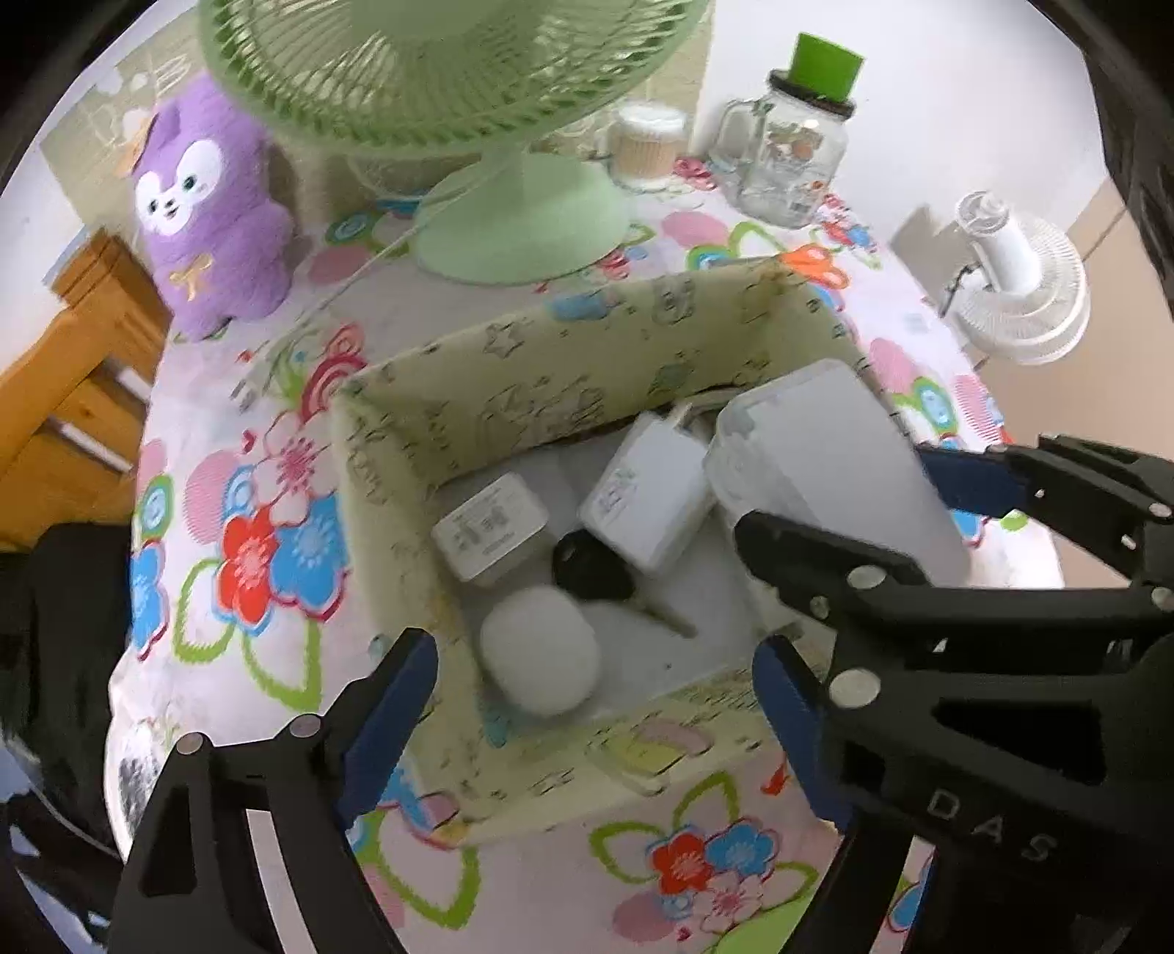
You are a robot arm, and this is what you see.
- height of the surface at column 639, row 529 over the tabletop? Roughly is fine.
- 4 cm
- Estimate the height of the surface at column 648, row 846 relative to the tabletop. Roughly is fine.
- 0 cm
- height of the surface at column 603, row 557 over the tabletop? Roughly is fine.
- 2 cm
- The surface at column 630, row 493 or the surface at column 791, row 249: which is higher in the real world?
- the surface at column 630, row 493
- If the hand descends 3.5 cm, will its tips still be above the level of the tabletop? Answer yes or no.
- yes
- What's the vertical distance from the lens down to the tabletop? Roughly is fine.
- 21 cm
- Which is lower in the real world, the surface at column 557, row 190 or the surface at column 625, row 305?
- the surface at column 557, row 190
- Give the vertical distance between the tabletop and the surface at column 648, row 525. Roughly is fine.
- 4 cm
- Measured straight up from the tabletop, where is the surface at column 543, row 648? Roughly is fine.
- 3 cm
